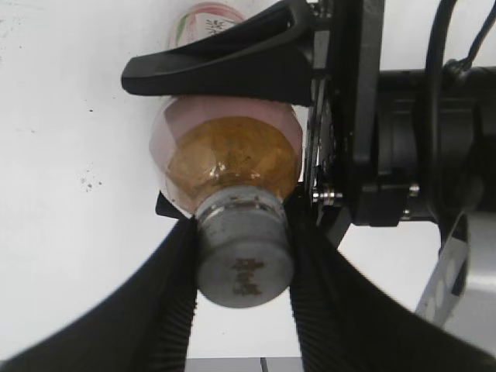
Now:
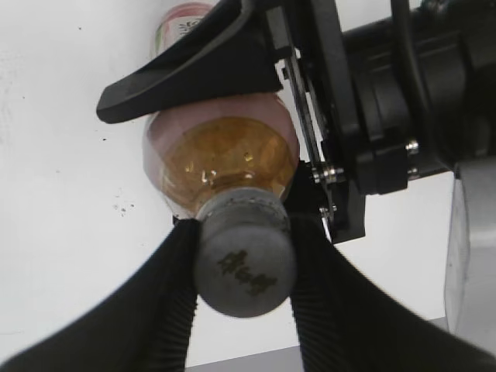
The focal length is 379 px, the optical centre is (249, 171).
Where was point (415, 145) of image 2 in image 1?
[417, 189]
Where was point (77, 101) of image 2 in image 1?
[75, 65]
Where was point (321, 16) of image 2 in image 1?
[364, 50]
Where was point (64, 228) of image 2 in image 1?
[21, 189]
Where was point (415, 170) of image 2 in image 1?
[407, 211]
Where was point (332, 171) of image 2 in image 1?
[332, 194]
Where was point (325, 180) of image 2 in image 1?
[322, 201]
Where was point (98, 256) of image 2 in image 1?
[47, 227]
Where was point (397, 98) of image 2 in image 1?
[410, 142]
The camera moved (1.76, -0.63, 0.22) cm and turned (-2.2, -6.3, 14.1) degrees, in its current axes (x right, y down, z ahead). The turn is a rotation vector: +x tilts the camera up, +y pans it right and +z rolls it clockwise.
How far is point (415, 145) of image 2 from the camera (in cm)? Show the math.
Match in image 1: (417, 189)
Lens distortion: small
With the camera's turn undone = (417, 189) rotated by (2.2, 6.3, -14.1) degrees = (467, 126)
Parallax in x = 467 − 415 = 52 px
Pixels from centre = 467 − 249 = 218 px
Depth = (focal length × move right − pixels from centre × move ahead) ÷ parallax = (379 × 1.76 − 218 × 0.22) ÷ 52 = (667.04 − 47.96) ÷ 52 = 619.08 ÷ 52 = 11.9 cm
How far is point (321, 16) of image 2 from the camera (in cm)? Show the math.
Match in image 1: (364, 50)
Lens distortion: small
With the camera's turn undone = (364, 50) rotated by (2.2, 6.3, -14.1) degrees = (376, -2)
Parallax in x = 376 − 321 = 55 px
Pixels from centre = 376 − 249 = 127 px
Depth = (focal length × move right − pixels from centre × move ahead) ÷ parallax = (379 × 1.76 − 127 × 0.22) ÷ 55 = (667.04 − 27.94) ÷ 55 = 639.1 ÷ 55 = 11.6 cm
